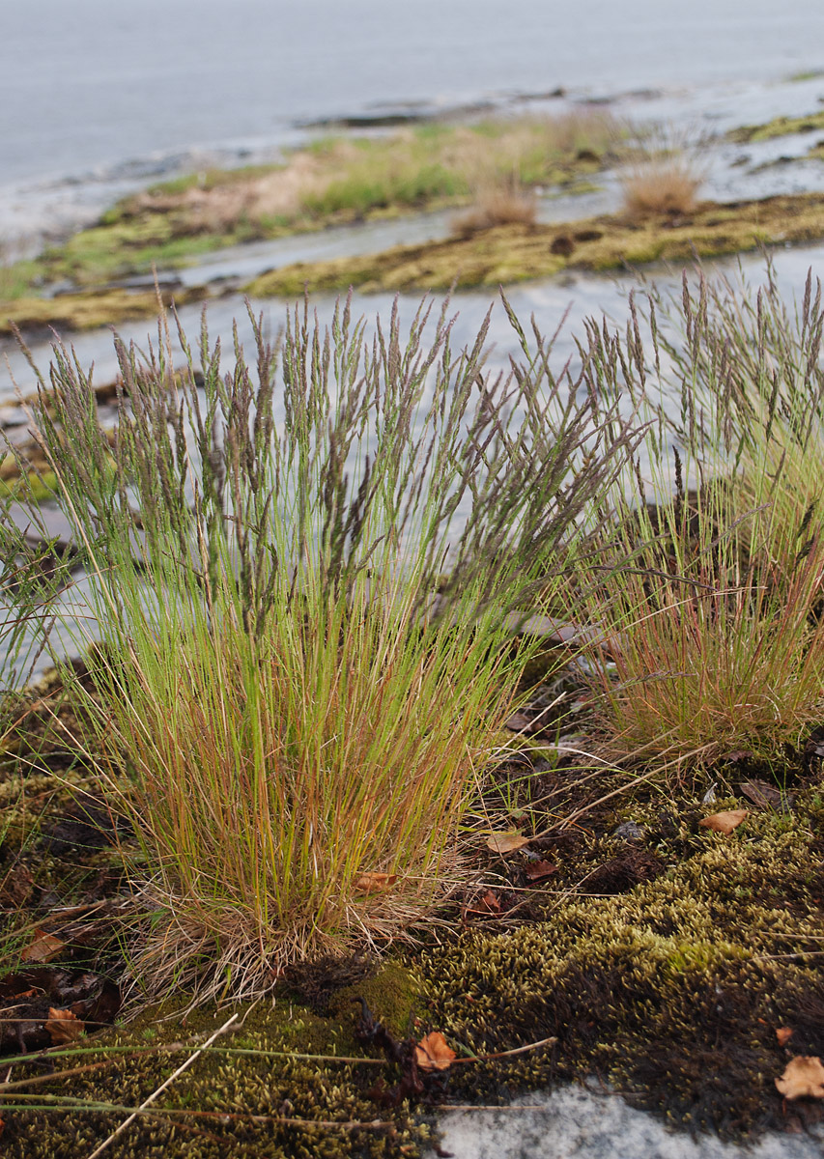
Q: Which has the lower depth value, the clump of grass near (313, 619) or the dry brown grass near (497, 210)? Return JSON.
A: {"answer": "clump of grass"}
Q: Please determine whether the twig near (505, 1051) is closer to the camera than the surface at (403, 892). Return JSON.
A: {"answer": true}
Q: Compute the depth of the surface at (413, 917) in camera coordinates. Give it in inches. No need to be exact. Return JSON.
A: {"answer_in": 29}
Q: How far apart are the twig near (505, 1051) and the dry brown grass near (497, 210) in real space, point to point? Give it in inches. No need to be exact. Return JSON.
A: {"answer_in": 98}
